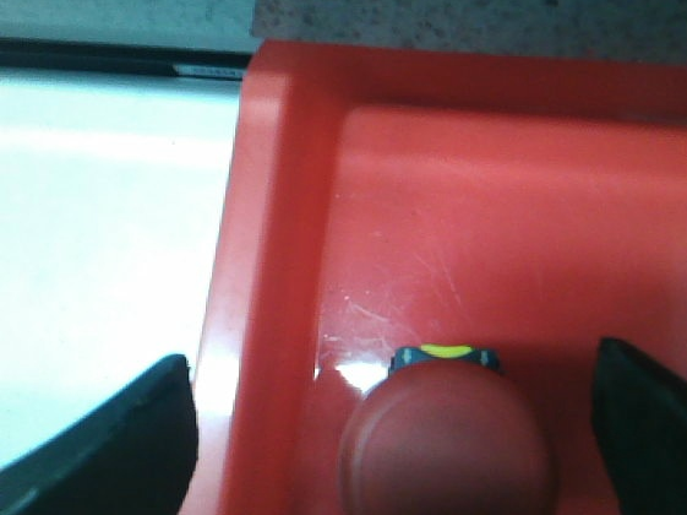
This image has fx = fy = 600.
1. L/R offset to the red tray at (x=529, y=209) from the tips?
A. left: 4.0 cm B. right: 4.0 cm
B
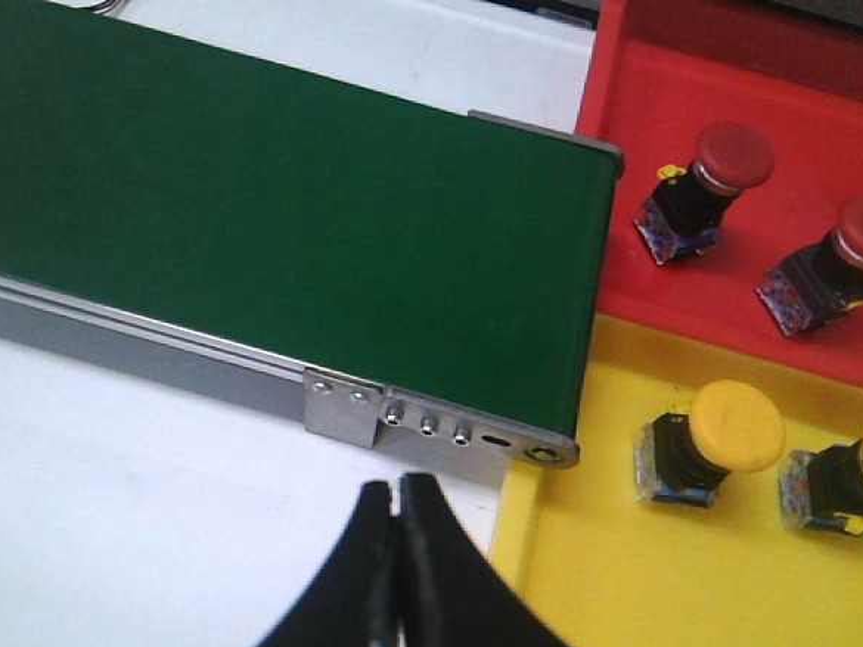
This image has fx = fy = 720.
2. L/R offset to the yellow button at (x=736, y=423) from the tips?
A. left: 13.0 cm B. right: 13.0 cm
B
